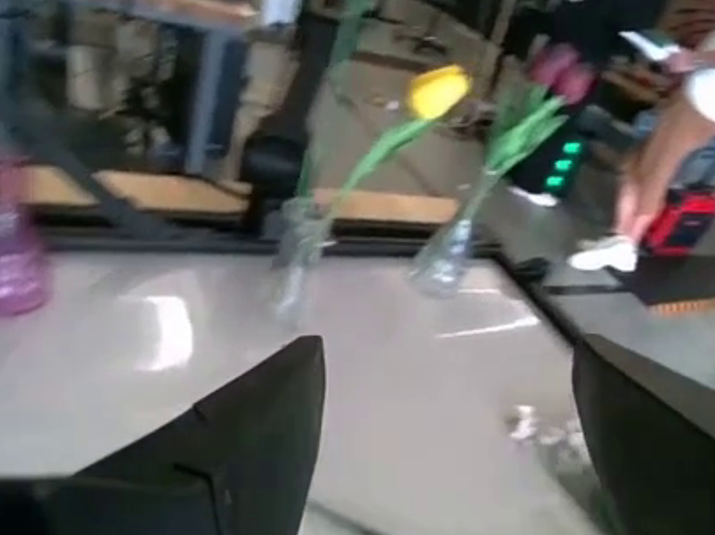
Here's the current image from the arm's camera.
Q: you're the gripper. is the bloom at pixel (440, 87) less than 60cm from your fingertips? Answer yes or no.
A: yes
